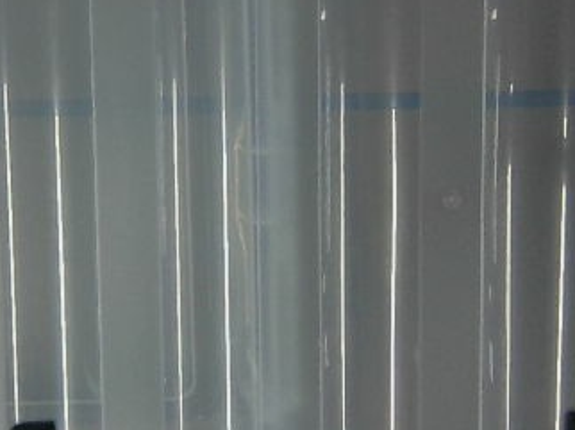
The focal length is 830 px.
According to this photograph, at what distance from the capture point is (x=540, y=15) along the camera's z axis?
0.489 meters

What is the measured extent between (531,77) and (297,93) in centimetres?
13.9

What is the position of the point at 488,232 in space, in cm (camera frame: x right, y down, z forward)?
(12.1, 1.0, 51.1)

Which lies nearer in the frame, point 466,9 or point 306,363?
point 466,9

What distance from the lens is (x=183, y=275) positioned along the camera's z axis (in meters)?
0.500

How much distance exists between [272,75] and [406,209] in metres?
0.114

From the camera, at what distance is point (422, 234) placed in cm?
50.8

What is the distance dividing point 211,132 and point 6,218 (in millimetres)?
131

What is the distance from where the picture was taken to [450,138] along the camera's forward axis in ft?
1.636

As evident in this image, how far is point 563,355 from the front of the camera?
0.530 meters

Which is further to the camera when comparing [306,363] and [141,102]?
[306,363]

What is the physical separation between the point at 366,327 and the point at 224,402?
0.098m

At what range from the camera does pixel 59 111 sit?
1.556 ft

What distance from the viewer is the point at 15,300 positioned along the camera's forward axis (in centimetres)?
49.3

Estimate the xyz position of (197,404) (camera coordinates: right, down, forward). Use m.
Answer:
(-0.055, 0.114, 0.515)

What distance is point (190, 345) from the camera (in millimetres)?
508

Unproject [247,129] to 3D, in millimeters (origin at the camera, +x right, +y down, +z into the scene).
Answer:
(-24, -50, 487)

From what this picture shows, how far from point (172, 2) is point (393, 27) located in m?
0.130

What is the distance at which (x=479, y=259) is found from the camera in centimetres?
51.4

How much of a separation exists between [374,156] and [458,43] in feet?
0.271
